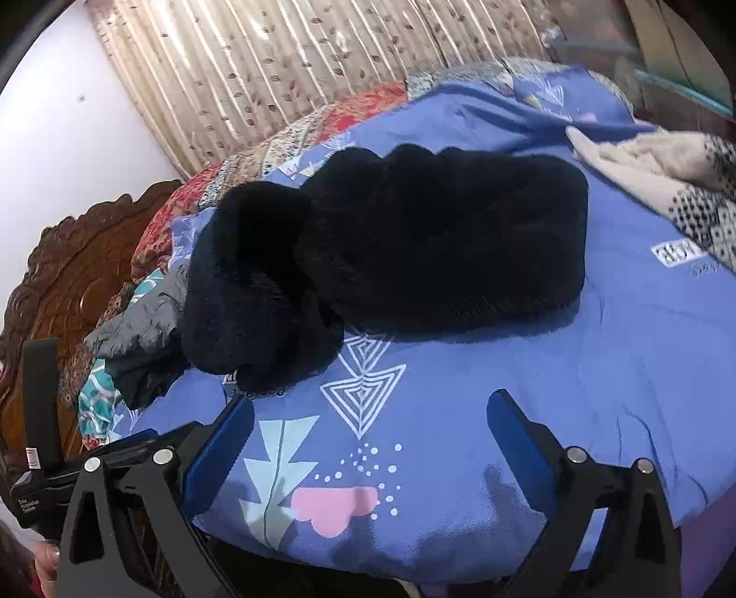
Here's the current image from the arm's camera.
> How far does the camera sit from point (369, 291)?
302 millimeters
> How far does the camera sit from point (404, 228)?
291 millimeters
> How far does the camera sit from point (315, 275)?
306 millimeters
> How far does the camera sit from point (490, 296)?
231 millimeters
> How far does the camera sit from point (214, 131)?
1149 millimeters
